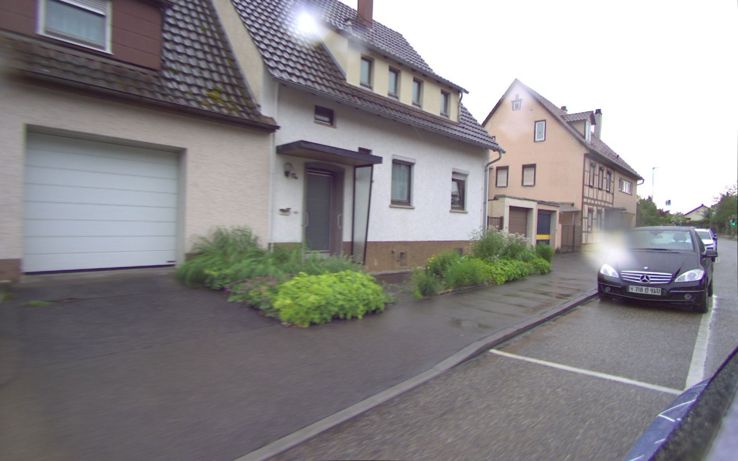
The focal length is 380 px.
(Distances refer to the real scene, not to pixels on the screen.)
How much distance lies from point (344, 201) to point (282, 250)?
2847 millimetres

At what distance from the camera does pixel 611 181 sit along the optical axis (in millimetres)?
26647

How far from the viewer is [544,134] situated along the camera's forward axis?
80.2 feet

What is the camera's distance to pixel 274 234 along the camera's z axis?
832 centimetres

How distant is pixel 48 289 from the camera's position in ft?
17.5

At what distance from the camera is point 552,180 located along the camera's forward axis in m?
24.0

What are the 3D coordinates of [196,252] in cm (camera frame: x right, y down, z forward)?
(-315, 47, 716)

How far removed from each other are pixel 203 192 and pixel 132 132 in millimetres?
1513

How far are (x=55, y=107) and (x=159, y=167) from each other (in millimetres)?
1771

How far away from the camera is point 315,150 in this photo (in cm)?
796

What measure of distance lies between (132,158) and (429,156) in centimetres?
804

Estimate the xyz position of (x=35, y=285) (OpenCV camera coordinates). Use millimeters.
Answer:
(-4717, 818, 5481)

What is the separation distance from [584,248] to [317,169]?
1963 centimetres

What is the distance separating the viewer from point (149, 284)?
6.07 metres

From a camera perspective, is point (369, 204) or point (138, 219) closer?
point (138, 219)

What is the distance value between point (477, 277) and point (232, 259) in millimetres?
5371

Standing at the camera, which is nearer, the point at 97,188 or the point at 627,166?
the point at 97,188

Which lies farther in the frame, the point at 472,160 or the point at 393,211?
the point at 472,160

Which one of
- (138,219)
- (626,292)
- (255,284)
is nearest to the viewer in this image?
(255,284)

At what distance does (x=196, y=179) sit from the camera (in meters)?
7.19

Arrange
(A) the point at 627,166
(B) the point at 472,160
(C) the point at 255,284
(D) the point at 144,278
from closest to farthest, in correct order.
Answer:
1. (C) the point at 255,284
2. (D) the point at 144,278
3. (B) the point at 472,160
4. (A) the point at 627,166

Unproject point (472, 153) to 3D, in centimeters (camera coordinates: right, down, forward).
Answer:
(384, -247, 1355)

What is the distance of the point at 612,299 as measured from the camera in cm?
809
